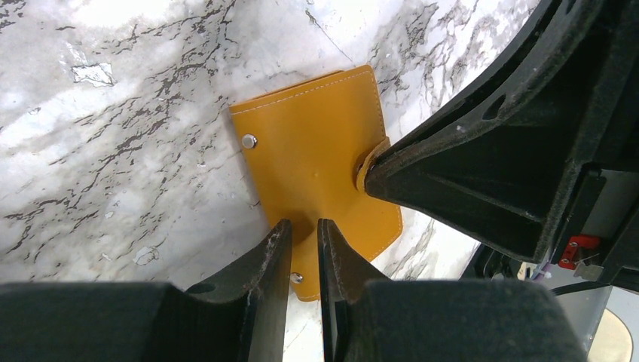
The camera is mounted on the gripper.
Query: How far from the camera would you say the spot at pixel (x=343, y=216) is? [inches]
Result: I'd say 6.7 in.
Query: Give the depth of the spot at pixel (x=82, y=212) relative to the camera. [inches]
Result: Depth: 4.5 in.
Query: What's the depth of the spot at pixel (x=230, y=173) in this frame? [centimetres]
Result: Around 14.7 cm.
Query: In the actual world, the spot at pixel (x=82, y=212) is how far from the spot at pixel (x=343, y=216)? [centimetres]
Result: About 11.1 cm, straight-line.
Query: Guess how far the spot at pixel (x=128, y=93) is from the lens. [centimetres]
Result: 11.8 cm.
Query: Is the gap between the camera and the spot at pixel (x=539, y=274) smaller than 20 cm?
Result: no
